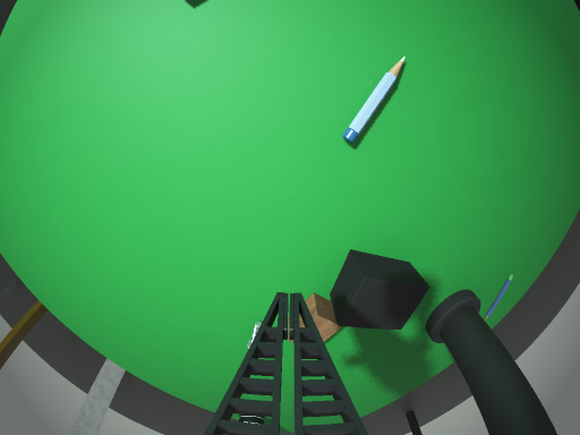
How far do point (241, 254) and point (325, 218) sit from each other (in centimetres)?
8.3

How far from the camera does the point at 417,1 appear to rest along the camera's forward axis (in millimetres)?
127

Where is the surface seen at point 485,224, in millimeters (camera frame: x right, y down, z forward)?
(233, 9, 213)

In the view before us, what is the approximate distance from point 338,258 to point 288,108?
5.57 inches

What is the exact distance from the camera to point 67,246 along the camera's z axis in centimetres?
20.5

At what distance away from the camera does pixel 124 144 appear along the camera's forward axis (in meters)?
0.17

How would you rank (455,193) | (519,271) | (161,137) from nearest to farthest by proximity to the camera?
(161,137), (455,193), (519,271)

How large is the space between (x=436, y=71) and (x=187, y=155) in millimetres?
232

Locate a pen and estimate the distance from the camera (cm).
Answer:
(499, 296), 26.0 cm

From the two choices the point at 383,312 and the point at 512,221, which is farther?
the point at 512,221

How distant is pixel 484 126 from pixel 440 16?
119mm

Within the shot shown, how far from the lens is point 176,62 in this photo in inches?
5.80

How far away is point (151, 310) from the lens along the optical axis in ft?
0.79

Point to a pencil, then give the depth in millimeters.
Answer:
(373, 103), 158 millimeters

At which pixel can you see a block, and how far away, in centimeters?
(321,315), 20.4 centimeters

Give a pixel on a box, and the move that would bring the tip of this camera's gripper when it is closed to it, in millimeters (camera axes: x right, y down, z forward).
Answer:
[376,291], offset (72, 20, 64)

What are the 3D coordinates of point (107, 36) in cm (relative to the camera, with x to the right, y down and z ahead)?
(-17.3, -17.1, 12.6)

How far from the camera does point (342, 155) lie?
18.3cm

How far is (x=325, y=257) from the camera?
0.22 meters

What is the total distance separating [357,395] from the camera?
0.34m
